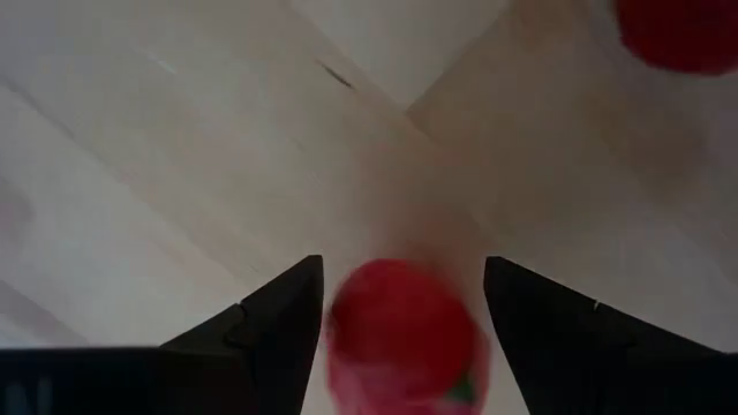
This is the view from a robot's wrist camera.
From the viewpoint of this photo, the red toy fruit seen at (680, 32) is 78 mm away.
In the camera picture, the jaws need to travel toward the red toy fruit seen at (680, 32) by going up.
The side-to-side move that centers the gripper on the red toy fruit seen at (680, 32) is 55 mm to the right.
